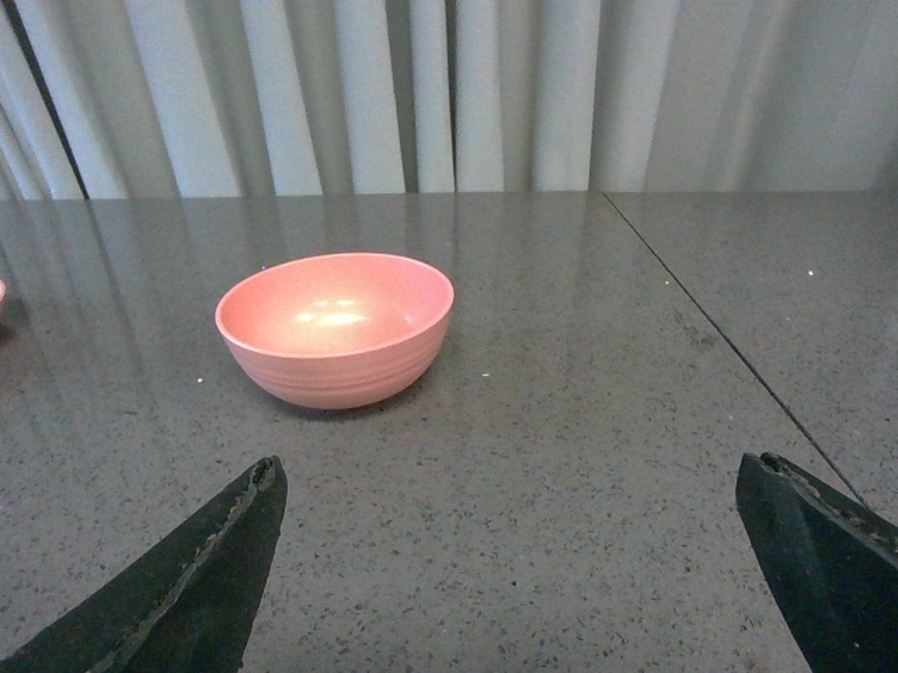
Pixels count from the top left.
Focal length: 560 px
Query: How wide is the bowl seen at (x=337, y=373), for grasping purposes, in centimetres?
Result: 11.5 cm
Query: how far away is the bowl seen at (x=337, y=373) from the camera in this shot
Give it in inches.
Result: 10.9 in
